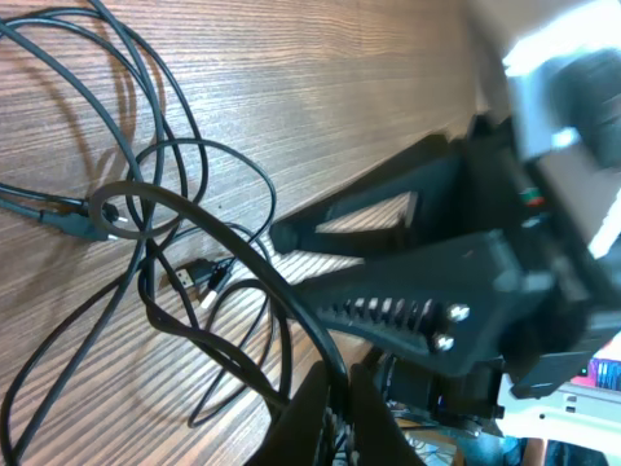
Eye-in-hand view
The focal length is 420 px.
Pixel (472,223) lies at roughly 15.8 cm from the camera.
Measured from the camera, pixel (479,291) is 12.4 cm away.
The photo places pixel (563,212) at a depth of 13.4 cm.
